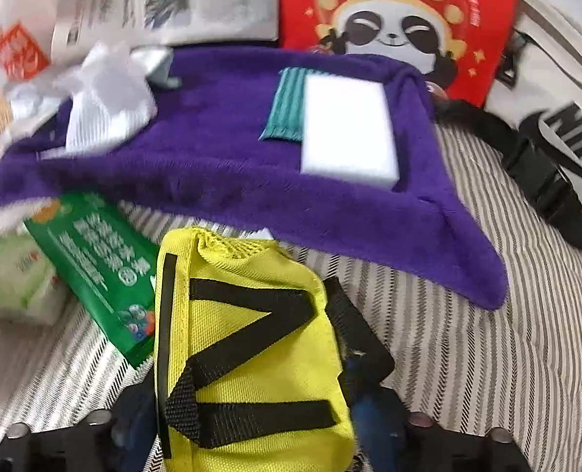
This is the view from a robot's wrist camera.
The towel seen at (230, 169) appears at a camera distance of 14.1 cm.
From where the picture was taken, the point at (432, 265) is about 14.2 cm away.
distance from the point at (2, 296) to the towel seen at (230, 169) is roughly 13.8 cm
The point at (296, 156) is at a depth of 19.8 cm.
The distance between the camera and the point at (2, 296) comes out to 9.8 cm.
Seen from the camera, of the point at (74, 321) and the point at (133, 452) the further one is the point at (74, 321).
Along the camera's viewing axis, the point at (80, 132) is 20.5 cm out.
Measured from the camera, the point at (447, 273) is 14.1 cm away.
